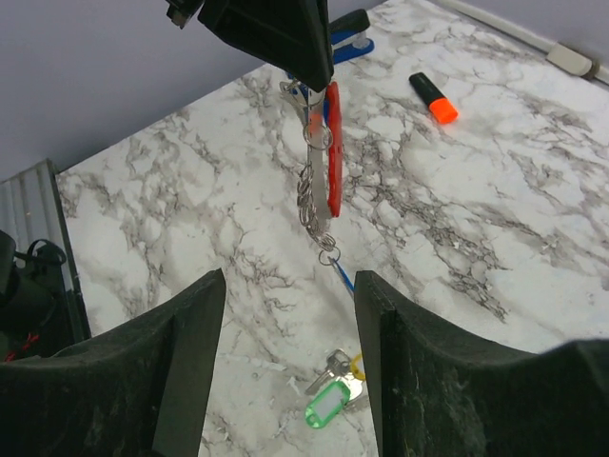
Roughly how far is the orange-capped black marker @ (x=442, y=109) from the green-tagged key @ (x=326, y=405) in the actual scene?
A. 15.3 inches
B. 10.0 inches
A. 15.3 inches

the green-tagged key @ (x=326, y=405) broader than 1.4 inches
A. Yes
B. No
B. No

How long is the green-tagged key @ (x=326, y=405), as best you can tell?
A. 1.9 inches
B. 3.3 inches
A. 1.9 inches

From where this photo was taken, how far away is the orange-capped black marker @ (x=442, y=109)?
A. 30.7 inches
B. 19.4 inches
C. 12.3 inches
B. 19.4 inches

